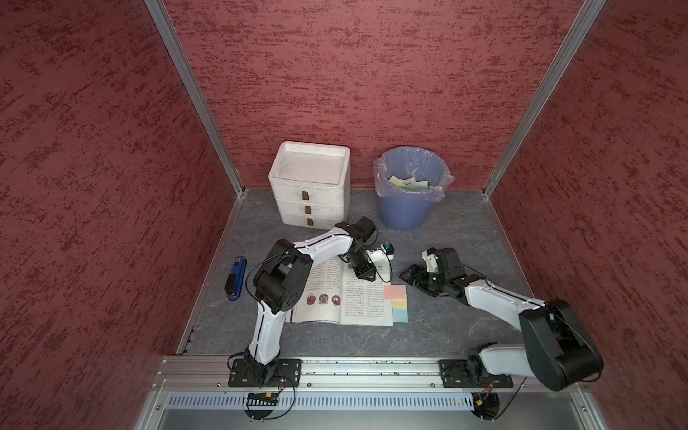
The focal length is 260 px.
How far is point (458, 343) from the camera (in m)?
0.813
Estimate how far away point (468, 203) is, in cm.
118.2
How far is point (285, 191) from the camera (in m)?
0.942
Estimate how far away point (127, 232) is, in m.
0.649
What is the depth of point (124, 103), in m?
0.635
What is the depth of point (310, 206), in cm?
98.5
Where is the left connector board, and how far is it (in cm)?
(253, 399), 73.6 cm
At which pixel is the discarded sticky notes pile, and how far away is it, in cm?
(410, 183), 106.1 cm
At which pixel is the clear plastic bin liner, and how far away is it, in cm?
(404, 171), 106.3 cm
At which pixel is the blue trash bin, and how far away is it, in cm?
(405, 210), 98.3 cm
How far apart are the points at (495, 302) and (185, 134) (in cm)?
103.4
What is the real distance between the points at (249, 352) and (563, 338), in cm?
67.5
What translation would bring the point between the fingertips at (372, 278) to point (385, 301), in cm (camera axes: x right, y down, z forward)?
4.3, 7.1, -2.3
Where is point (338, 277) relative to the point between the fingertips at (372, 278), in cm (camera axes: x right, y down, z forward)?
-11.9, -0.5, 0.1
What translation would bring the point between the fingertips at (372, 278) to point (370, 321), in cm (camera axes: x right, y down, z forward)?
-1.0, 12.7, -5.5
